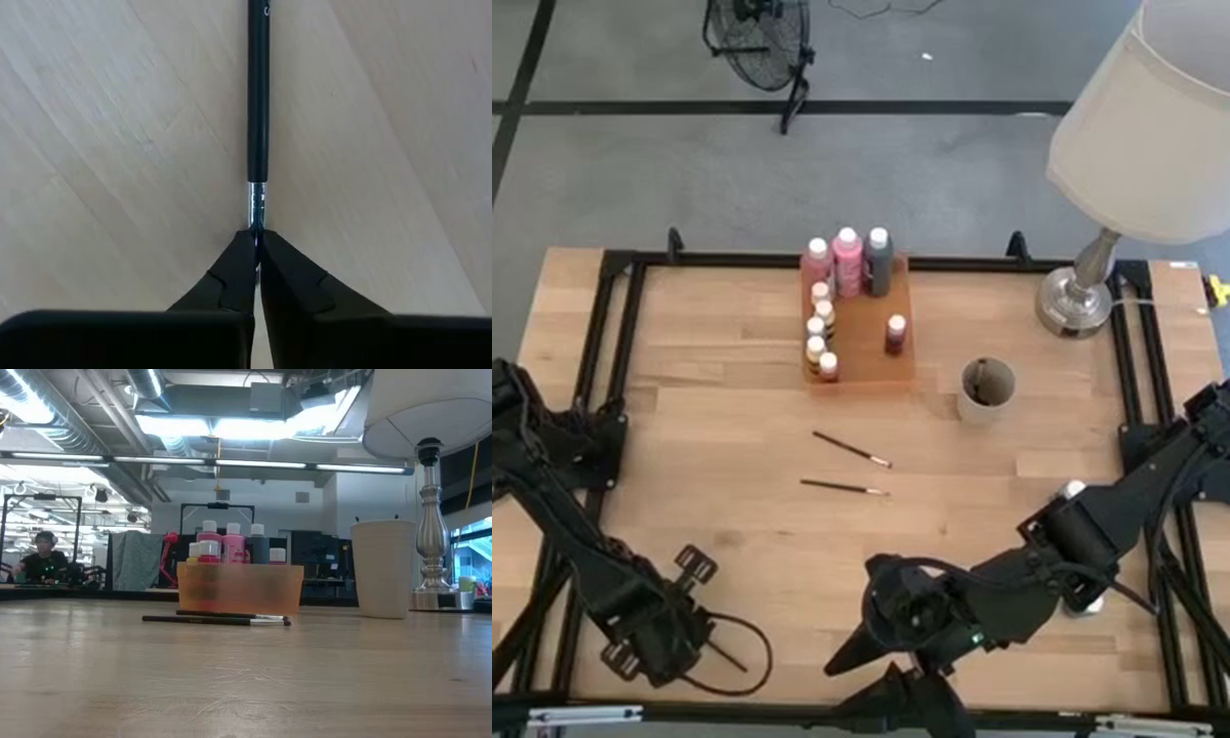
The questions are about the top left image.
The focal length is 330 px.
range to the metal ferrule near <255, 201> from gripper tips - 0.7 in
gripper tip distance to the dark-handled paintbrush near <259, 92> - 1.9 in
